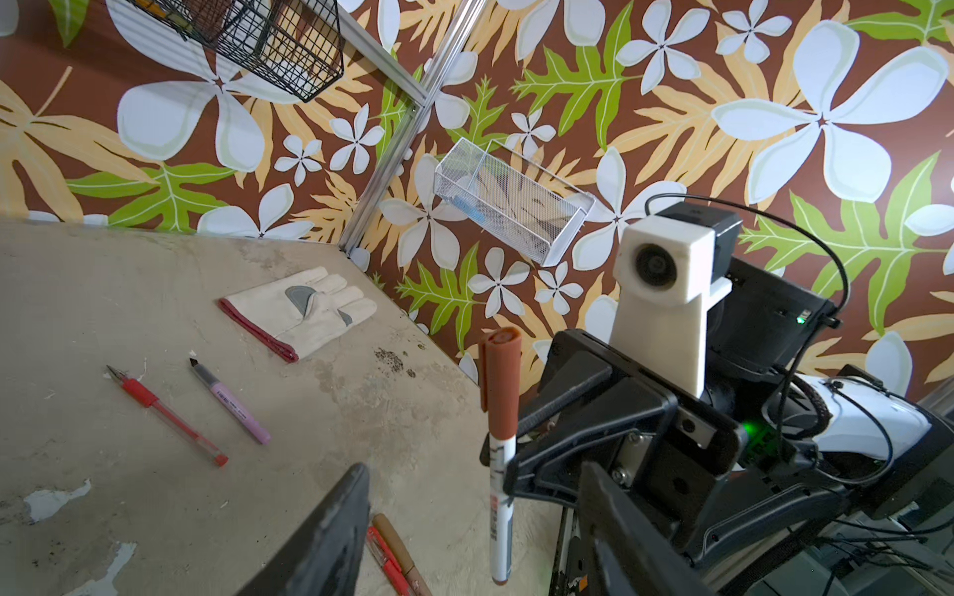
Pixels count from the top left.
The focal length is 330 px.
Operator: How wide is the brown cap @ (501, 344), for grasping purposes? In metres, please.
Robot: Close to 0.014m.
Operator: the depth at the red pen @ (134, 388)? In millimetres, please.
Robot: I'd say 305mm.
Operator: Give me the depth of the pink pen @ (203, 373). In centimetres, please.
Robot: Maybe 35.5cm.
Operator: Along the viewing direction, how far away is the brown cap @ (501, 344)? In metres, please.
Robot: It's roughly 0.109m from the lens.
